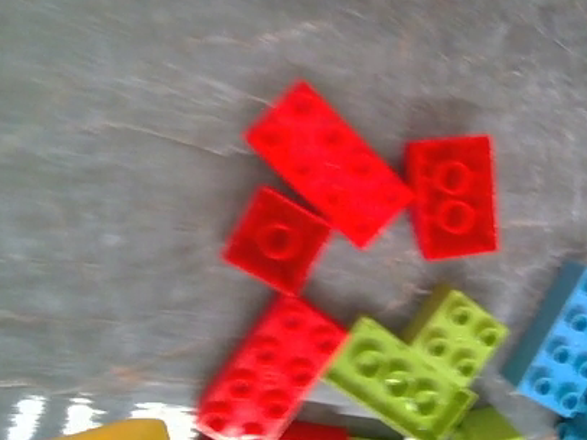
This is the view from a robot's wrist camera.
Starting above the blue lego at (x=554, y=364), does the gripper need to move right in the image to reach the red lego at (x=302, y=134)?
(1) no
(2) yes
(1)
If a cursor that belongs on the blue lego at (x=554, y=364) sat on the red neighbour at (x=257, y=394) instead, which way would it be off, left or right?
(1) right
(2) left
(2)
